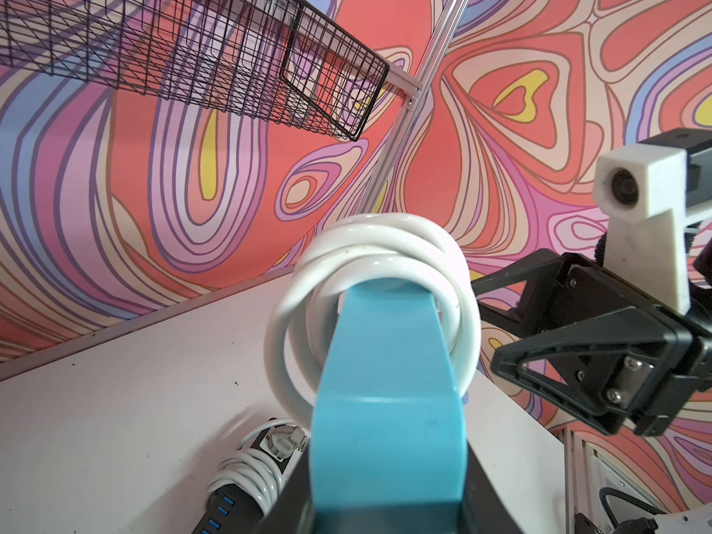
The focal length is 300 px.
[request] Which lies at a shorter distance from the camera: the point at (627, 185) or the point at (499, 141)?
[reply] The closer one is the point at (627, 185).
[request] The point at (670, 411) or the point at (151, 140): which one is farther away from the camera?
[reply] It would be the point at (151, 140).
[request] Is the gap between the camera and the point at (174, 479) smaller than 70 cm? (yes/no)
[reply] Yes.
[request] From where the camera stands, is the point at (477, 115) or the point at (137, 135) closer?
[reply] The point at (137, 135) is closest.
[request] Say how far the point at (174, 479) is from the point at (627, 185).
[reply] Around 48.7 cm.
[request] Calculate the distance from the point at (151, 140) to the point at (137, 135).
[reply] The distance is about 1.7 cm.
[request] If you measured straight from the point at (499, 141) to the point at (477, 115) with a ruler, what would you get?
[reply] Straight line: 7.7 cm.
